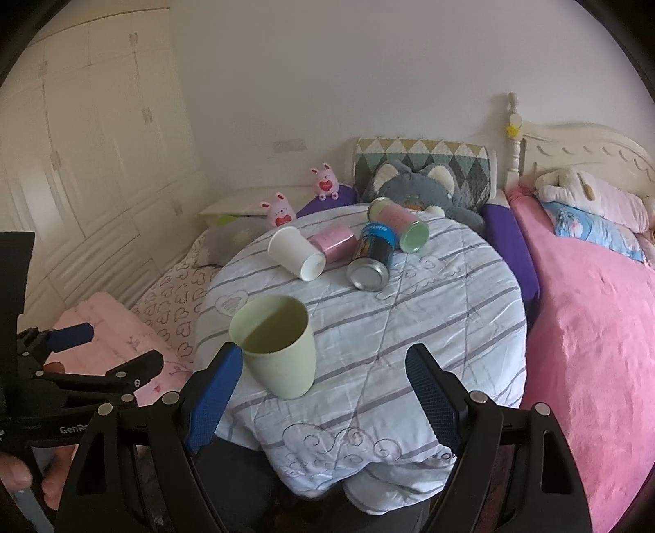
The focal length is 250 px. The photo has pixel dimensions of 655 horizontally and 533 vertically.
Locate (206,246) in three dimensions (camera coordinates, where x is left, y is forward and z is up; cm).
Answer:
(67.7, 136.0, 20.2)

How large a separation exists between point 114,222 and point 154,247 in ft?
1.353

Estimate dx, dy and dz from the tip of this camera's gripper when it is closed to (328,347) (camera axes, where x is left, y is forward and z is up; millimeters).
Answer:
(-6, 184, -47)

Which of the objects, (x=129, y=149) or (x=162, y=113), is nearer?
(x=129, y=149)

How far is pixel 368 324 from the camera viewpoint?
33.2 centimetres

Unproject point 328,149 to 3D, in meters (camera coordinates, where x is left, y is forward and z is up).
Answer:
(-0.033, 1.363, 0.787)

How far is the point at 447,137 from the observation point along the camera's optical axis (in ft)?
3.312

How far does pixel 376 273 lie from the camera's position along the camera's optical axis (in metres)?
0.354

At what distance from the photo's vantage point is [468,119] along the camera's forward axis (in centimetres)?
89.2

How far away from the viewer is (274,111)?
1.330 metres

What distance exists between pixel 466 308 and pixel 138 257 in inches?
78.94

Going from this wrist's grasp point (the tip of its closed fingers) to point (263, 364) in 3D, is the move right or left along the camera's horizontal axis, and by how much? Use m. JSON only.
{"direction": "left", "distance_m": 0.052}

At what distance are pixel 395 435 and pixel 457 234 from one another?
1.347 feet

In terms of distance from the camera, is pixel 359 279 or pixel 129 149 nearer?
pixel 359 279

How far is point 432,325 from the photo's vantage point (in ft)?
1.011

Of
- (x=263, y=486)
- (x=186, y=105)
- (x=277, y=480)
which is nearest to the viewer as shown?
(x=263, y=486)

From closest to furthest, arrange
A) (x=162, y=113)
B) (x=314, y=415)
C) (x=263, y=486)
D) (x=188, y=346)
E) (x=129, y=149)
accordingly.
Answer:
(x=314, y=415) → (x=263, y=486) → (x=188, y=346) → (x=129, y=149) → (x=162, y=113)

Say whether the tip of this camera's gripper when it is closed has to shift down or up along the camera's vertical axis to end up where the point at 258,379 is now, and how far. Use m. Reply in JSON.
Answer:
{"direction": "down", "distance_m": 0.062}

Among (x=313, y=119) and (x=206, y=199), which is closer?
(x=313, y=119)

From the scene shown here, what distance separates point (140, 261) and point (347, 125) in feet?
5.602

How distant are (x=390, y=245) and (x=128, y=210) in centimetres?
185.0

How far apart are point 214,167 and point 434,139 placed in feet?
5.581

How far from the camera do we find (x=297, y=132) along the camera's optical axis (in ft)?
4.491

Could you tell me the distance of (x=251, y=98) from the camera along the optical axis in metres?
1.319

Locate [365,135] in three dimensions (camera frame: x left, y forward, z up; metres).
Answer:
(-0.233, 1.211, 0.796)

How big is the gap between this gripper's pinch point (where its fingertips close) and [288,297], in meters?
0.128

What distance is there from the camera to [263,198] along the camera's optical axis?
1588 mm
